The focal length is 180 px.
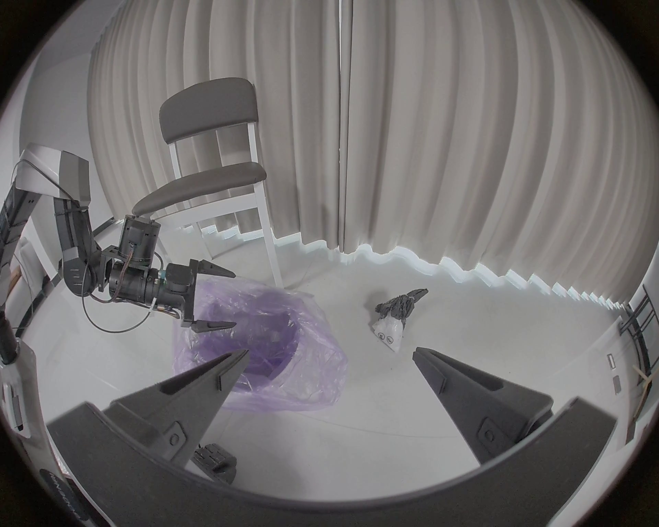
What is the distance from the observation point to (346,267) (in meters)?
0.793

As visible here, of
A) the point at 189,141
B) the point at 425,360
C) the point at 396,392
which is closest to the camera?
the point at 425,360

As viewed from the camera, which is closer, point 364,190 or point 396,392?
point 396,392

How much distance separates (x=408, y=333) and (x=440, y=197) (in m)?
0.521

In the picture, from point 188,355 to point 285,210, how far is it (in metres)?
0.775

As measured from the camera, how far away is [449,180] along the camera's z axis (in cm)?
54.6

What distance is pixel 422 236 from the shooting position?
2.442ft

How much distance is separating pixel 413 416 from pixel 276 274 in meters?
0.595

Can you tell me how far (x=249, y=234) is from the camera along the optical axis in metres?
1.038

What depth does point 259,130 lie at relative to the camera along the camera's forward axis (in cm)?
59.8

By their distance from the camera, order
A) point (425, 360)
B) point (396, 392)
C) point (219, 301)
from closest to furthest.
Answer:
point (425, 360), point (219, 301), point (396, 392)

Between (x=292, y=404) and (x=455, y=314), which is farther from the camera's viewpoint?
(x=455, y=314)

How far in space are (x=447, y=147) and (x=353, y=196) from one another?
0.410 m

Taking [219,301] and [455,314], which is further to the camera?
[455,314]

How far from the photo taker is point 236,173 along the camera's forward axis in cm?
38.6

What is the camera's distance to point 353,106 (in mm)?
463

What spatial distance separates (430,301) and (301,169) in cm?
74.0

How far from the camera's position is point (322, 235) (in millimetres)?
906

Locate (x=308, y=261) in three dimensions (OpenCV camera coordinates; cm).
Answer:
(-9.8, -0.9, 82.9)

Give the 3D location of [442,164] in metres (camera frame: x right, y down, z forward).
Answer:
(0.429, -0.377, 0.547)

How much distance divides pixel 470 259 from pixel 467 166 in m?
0.402

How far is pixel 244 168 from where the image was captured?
410 mm

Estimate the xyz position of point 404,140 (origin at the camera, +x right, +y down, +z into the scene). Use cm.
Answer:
(26.8, -43.8, 52.2)
